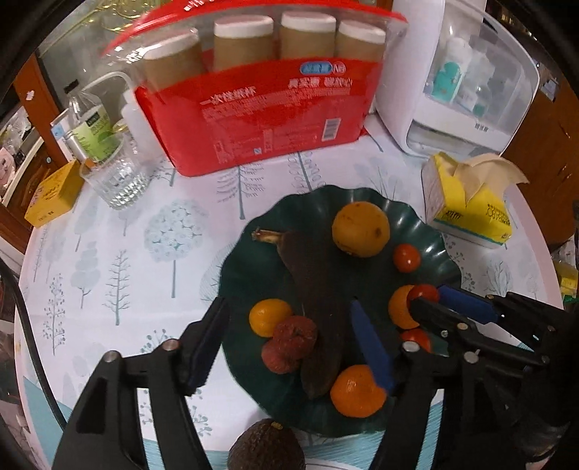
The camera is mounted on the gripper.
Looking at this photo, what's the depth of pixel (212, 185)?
27.0 centimeters.
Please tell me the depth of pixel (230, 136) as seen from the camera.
22.8 centimeters.
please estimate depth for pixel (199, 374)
7.1 centimeters.
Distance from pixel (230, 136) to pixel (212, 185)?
7.1 centimeters.
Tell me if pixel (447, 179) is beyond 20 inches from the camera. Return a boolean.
False
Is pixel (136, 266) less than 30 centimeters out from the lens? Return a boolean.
True
